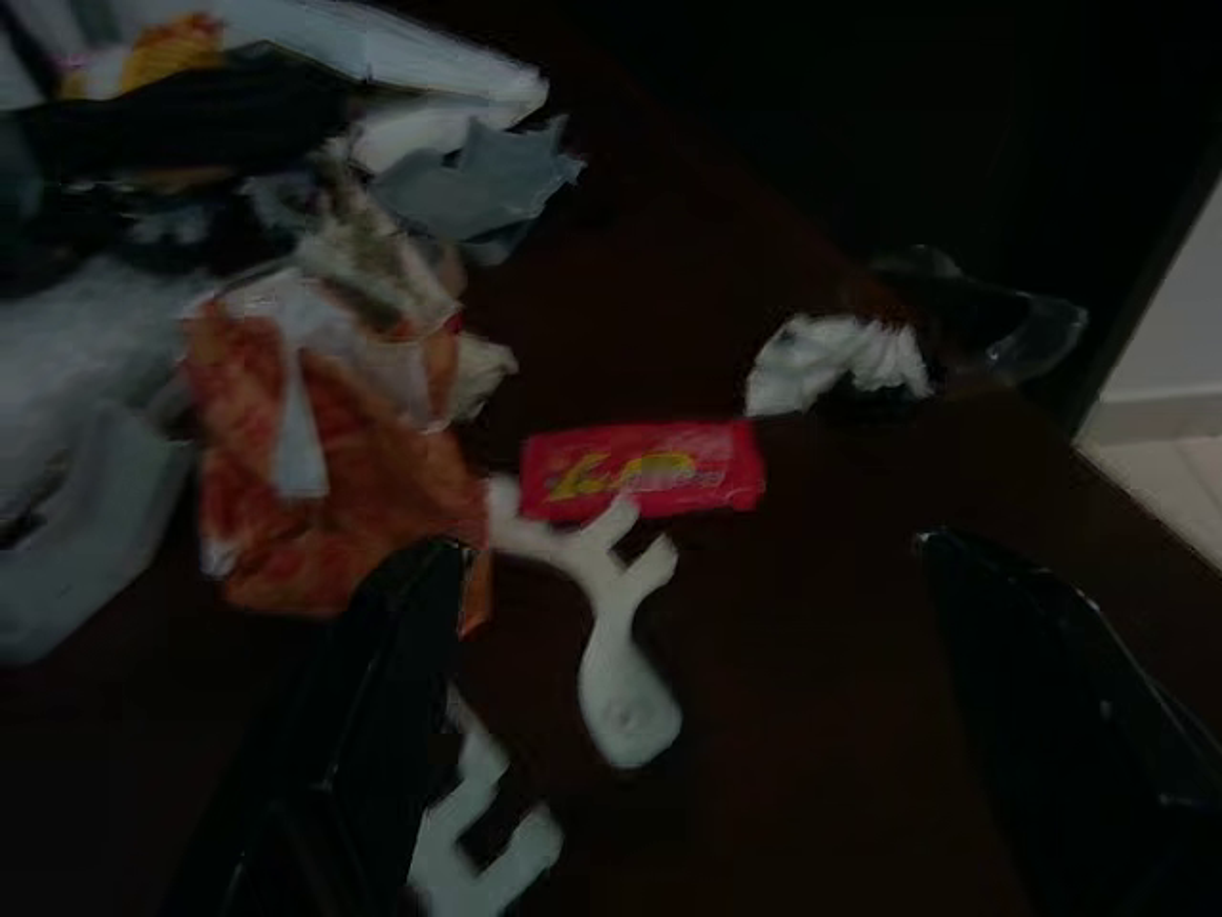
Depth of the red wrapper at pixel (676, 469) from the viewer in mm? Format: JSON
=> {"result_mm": 253}
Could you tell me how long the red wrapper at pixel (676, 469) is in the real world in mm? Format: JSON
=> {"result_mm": 79}
